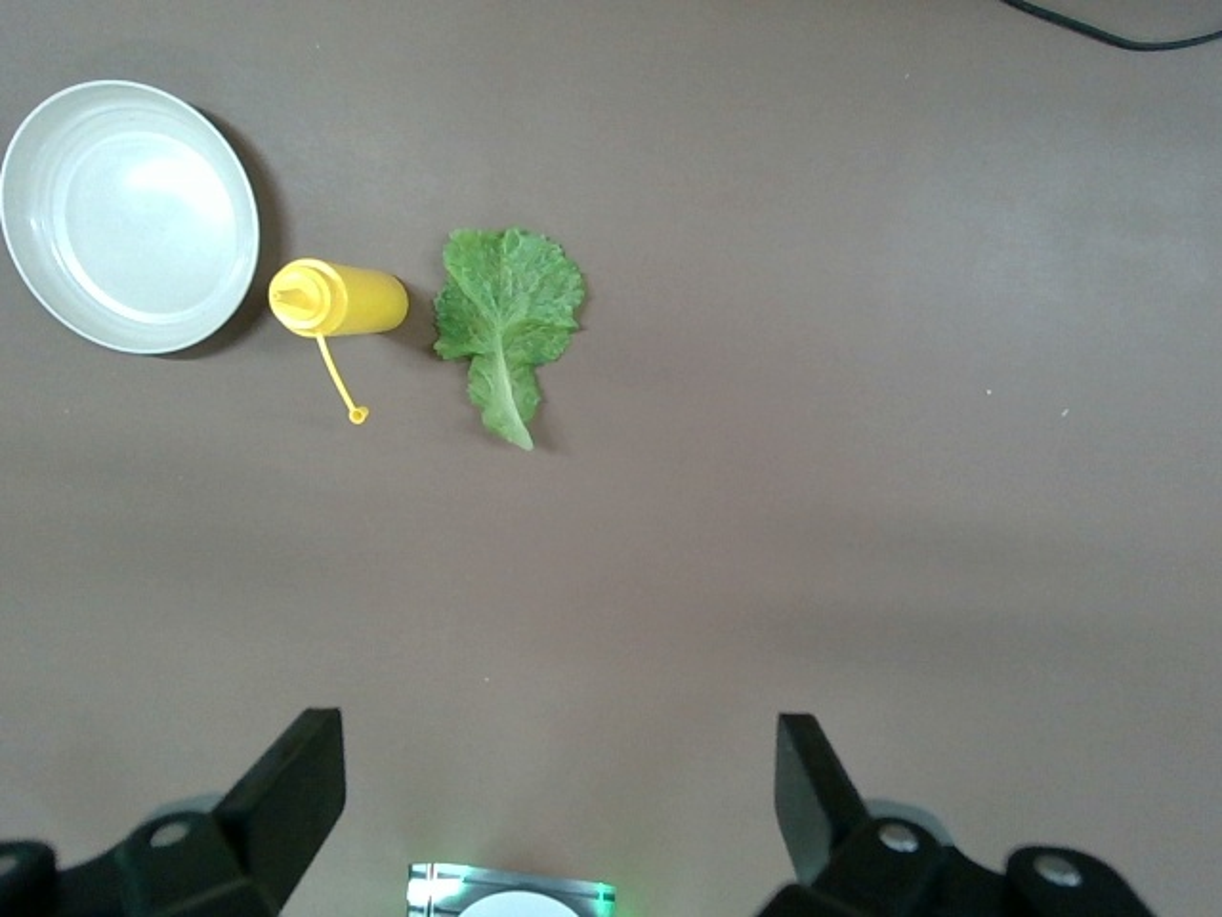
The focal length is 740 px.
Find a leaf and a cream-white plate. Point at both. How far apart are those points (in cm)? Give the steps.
Leaf: at (506, 304), depth ≈ 57.1 cm
Cream-white plate: at (128, 214), depth ≈ 57.8 cm
Offset across the image ≈ 31.0 cm
Depth offset = 57.8 - 57.1 = 0.7 cm
Distance = √(offset across the image² + depth offset²) = √(31.0² + 0.7²) = 31.0 cm
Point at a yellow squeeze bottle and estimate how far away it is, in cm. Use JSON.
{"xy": [319, 300], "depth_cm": 44.6}
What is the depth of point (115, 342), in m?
0.59
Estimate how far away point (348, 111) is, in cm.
56.5
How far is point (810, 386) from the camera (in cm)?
59.7
